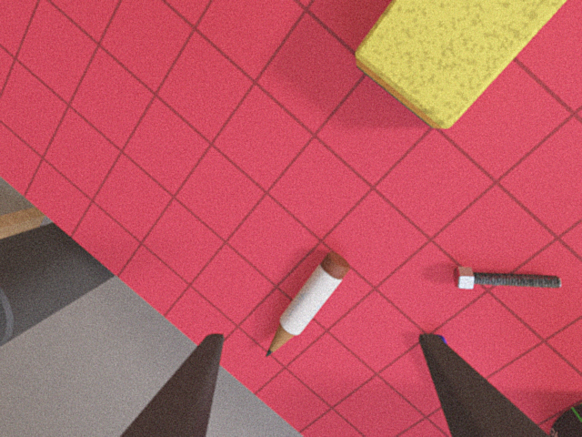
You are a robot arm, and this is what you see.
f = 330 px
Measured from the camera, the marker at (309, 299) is 21.5 centimetres away.
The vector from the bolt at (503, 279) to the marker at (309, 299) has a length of 11.7 centimetres.
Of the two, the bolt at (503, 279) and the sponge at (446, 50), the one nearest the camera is the sponge.
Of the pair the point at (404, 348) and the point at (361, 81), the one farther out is the point at (404, 348).
